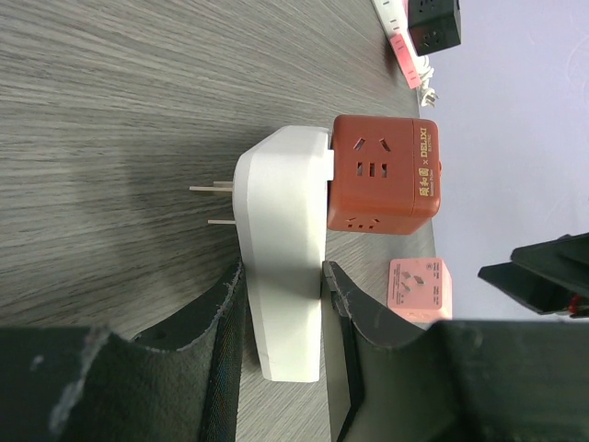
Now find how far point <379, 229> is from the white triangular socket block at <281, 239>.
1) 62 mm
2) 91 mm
2
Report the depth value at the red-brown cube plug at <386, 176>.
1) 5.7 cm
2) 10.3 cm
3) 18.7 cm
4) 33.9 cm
3
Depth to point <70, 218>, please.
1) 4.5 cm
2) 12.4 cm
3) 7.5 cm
2
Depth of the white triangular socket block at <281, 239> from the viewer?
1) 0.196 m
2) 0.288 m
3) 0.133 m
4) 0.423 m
3
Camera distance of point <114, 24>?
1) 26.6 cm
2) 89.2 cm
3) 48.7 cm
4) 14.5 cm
4
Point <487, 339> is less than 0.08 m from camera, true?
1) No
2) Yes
2
